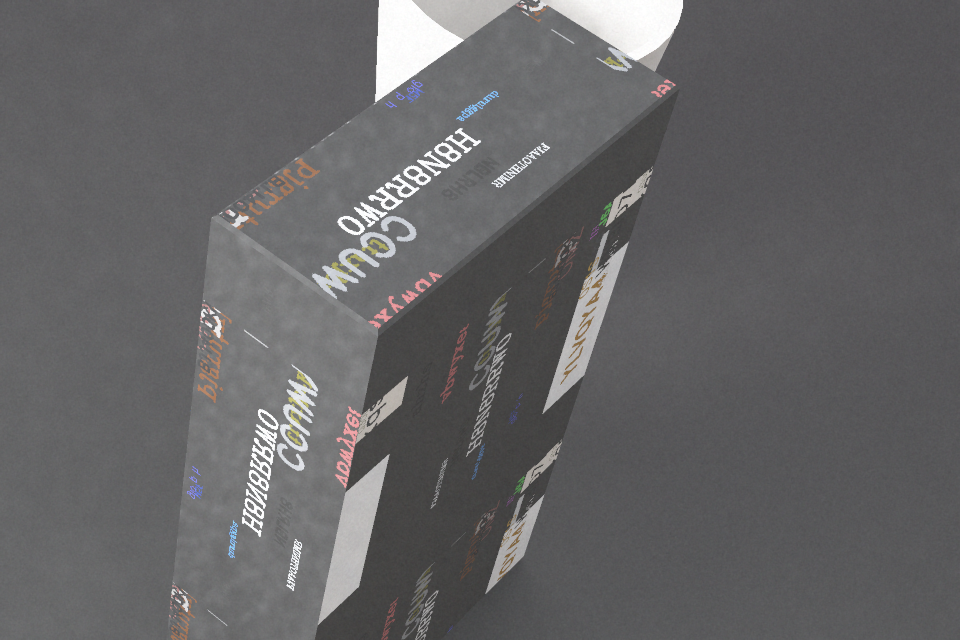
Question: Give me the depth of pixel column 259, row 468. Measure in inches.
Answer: 14.7 inches

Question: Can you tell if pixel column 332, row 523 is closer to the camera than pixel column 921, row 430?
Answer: Yes

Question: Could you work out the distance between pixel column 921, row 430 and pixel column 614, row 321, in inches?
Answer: 3.7 inches

